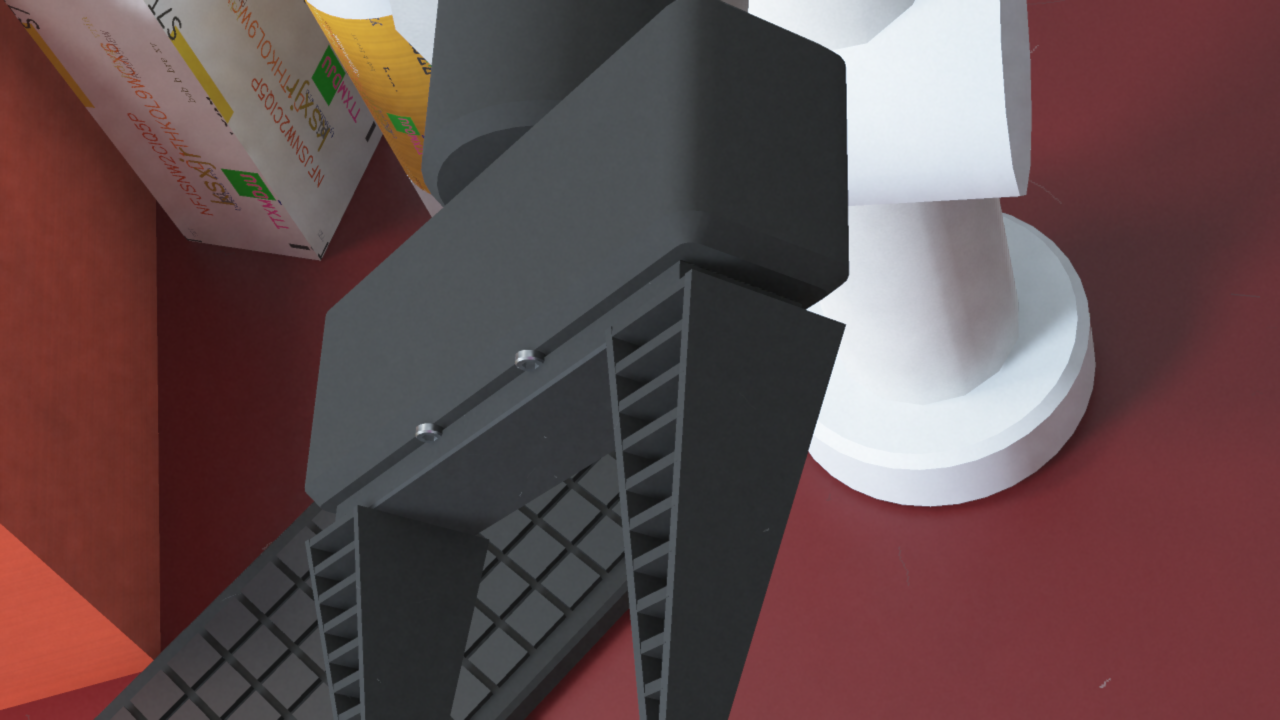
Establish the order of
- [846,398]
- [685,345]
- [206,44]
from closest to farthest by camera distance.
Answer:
[685,345] → [846,398] → [206,44]

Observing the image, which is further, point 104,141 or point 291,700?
point 104,141

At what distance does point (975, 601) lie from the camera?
68.9 centimetres

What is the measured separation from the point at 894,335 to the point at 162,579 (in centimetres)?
31.8

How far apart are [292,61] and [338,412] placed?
0.480m

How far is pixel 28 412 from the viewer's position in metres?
0.713

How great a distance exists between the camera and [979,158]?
0.560 m

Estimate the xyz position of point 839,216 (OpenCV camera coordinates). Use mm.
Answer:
(29, -21, 288)

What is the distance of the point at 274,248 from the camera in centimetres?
86.0

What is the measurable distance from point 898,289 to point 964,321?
0.036 metres

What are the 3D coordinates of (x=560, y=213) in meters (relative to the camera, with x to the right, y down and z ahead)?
(-0.012, -0.023, 0.303)

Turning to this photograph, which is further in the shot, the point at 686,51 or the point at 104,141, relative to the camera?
the point at 104,141

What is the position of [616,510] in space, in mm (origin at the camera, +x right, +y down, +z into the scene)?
(-9, 56, 728)

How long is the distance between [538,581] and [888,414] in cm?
14.2

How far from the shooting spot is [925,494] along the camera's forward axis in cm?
70.2

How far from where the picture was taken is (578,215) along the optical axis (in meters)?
0.298

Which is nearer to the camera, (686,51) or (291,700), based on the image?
(686,51)

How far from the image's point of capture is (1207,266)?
2.419 ft

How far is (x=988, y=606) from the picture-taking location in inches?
27.04

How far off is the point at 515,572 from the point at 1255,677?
26.3cm

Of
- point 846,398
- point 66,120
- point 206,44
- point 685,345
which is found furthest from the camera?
point 66,120

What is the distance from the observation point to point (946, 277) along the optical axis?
63.8 centimetres

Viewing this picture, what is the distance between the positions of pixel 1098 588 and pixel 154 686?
0.349 metres
